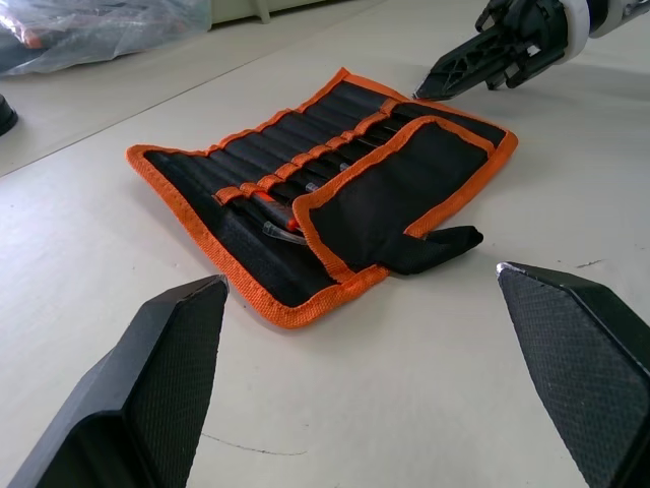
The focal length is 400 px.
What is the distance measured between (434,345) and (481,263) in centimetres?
5.7

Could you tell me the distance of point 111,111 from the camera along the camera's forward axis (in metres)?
0.313

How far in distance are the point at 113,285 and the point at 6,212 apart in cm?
9.7

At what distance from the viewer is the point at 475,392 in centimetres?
14.8

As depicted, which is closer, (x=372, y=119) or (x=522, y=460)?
(x=522, y=460)

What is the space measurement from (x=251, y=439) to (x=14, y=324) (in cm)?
11.4

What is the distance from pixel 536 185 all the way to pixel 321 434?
0.641ft

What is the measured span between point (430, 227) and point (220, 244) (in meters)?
0.109

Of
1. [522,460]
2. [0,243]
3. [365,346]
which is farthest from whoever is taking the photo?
[0,243]

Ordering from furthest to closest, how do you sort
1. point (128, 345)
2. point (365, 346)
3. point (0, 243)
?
point (0, 243) → point (365, 346) → point (128, 345)

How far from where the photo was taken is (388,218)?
0.701ft

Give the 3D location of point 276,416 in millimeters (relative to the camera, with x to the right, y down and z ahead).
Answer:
(-17, 62, 142)

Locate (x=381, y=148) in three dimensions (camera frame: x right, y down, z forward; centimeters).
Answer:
(3.6, -6.0, 25.8)

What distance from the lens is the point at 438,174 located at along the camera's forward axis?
24.2 centimetres

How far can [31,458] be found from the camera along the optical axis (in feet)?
0.169

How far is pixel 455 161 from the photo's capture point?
0.823ft

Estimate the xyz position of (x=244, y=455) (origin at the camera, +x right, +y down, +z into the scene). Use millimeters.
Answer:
(-27, 71, 132)

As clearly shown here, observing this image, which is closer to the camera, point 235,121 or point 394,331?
point 394,331

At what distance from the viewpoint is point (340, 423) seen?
0.141m

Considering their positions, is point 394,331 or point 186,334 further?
point 394,331

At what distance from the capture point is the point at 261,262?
191mm

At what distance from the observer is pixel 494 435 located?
0.137 meters

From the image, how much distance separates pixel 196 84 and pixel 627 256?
33.5 cm
